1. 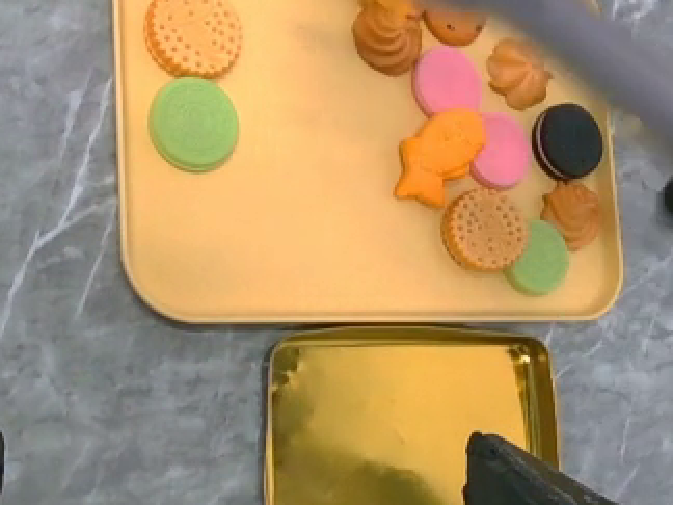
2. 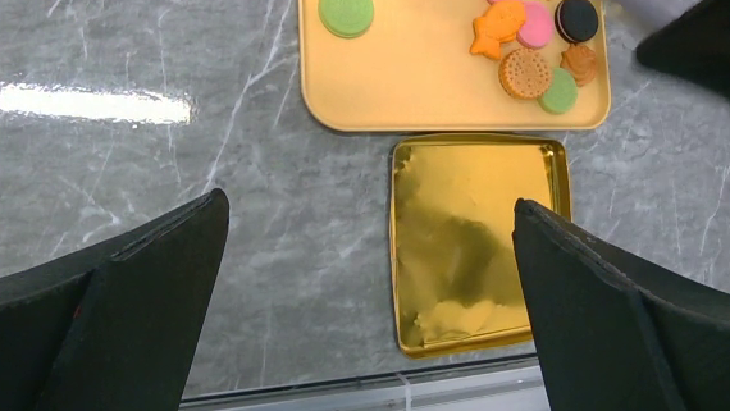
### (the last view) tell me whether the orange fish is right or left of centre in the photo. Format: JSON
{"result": "right"}

